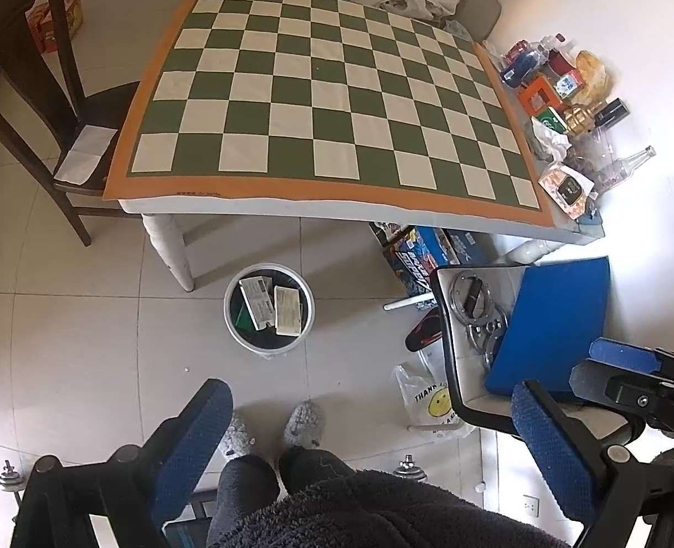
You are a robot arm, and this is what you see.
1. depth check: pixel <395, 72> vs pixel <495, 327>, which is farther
It would be pixel <495, 327>.
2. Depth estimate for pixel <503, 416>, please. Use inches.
Its depth is about 25.3 inches.
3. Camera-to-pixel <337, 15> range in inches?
Looks like 26.8 inches.
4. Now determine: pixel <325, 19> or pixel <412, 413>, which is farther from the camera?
Pixel <412, 413> is further.
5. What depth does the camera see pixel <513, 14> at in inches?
Somewhere near 39.3 inches.
